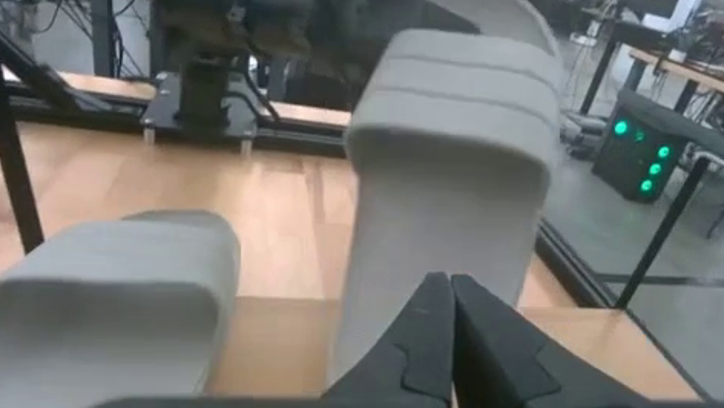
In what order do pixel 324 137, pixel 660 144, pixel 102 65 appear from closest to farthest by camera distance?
pixel 324 137, pixel 102 65, pixel 660 144

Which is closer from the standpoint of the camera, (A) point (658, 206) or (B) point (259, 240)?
(B) point (259, 240)

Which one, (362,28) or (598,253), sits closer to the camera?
(362,28)

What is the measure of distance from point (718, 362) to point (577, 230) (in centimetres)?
88.1

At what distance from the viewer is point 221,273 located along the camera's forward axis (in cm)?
25.0

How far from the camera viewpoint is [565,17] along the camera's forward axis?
3.902 metres

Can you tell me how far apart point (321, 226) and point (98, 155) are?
0.240 meters

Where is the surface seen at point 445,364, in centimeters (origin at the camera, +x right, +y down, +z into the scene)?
(1.1, 2.2, 6.6)

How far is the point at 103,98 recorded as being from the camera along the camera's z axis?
59.3 centimetres

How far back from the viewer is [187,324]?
0.770 ft

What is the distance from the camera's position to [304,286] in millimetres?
396

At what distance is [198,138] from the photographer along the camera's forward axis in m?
0.578

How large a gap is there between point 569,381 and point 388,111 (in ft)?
0.545

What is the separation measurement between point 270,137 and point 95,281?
0.401 metres

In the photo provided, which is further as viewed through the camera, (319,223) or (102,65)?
(102,65)

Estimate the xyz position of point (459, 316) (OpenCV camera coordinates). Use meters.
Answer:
(0.017, 0.020, 0.086)

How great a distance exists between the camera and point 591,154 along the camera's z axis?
130.42 inches

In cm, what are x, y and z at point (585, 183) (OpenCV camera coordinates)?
(139.5, -13.0, 301.1)

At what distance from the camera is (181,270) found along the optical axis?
9.31 inches

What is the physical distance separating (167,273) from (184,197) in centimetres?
26.6

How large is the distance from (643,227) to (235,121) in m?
2.614

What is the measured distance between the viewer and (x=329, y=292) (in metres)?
0.394

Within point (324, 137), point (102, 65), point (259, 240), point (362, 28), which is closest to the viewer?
point (362, 28)
